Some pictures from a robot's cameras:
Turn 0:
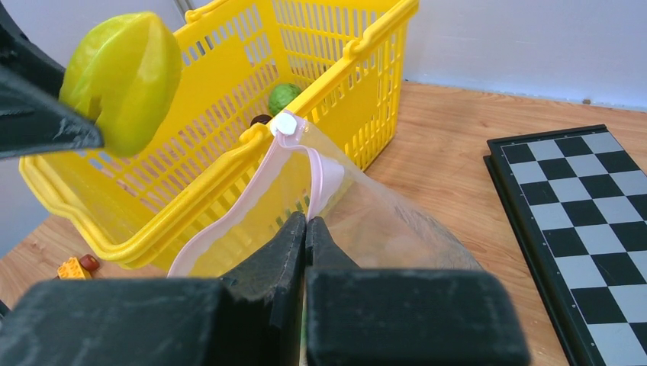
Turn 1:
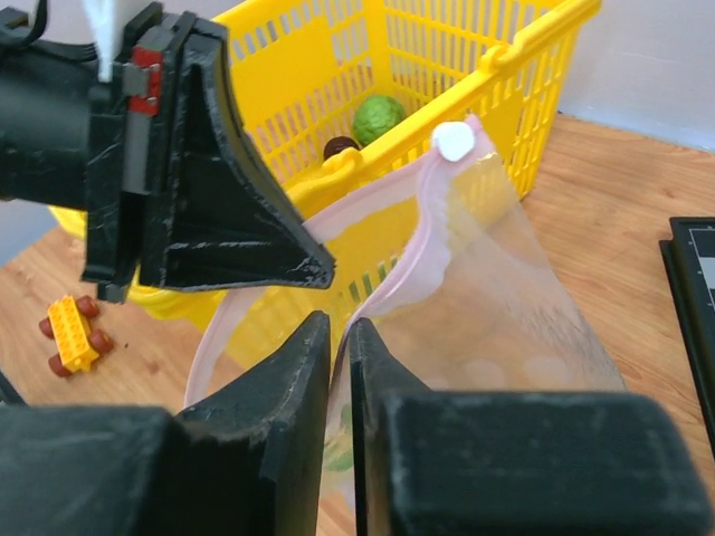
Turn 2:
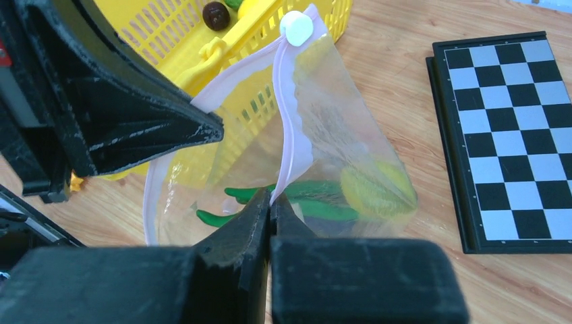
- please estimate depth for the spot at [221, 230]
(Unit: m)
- About 0.092 m.
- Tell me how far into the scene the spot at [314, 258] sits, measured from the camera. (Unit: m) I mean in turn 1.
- I'd say 0.214 m.
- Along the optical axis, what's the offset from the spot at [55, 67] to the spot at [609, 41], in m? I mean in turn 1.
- 0.419 m farther.
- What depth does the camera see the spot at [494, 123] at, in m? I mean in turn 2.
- It's 0.396 m away.
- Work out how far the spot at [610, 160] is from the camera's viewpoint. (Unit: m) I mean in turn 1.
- I'd estimate 0.594 m.
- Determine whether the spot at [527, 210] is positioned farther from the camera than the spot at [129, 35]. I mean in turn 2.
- No
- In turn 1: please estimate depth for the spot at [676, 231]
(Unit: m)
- It's 0.465 m away.
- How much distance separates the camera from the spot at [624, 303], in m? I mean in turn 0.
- Approximately 0.321 m.
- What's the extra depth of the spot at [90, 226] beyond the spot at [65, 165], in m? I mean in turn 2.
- Depth difference is 0.337 m.
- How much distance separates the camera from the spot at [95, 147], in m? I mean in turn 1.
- Looks like 0.149 m.
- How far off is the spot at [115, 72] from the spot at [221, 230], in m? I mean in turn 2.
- Best guess: 0.090 m.
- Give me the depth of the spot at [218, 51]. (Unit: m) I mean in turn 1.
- 0.164 m from the camera.
